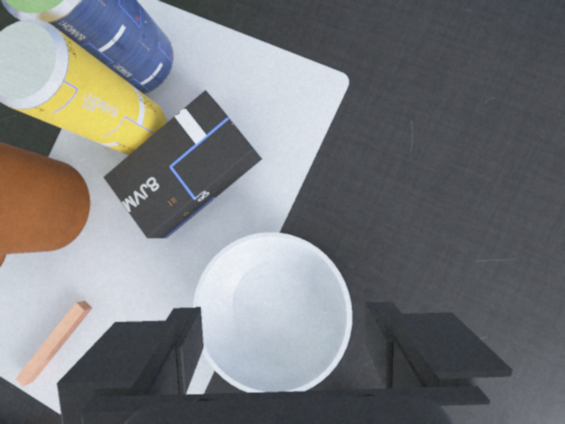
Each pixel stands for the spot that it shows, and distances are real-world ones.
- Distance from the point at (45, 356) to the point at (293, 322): 22.1 centimetres
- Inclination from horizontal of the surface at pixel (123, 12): 90 degrees
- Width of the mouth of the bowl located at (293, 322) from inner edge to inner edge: 11.1 centimetres
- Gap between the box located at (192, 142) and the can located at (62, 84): 0.4 centimetres
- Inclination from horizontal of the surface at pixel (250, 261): 41 degrees
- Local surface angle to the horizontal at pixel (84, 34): 90 degrees
